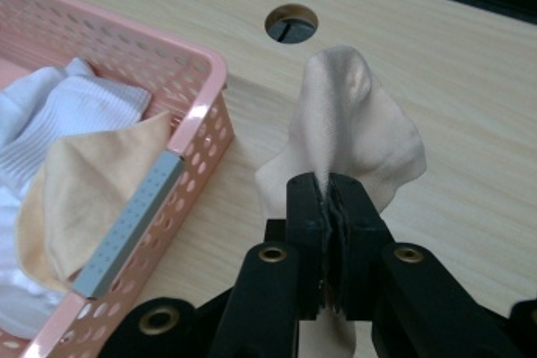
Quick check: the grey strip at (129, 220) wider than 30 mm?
Nope
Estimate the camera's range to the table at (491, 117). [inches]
10.6 in
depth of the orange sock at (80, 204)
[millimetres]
197 mm
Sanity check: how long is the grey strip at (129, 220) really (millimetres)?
79 mm
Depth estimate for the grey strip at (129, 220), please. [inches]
6.4 in
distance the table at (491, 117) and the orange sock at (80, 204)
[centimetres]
29.9 cm
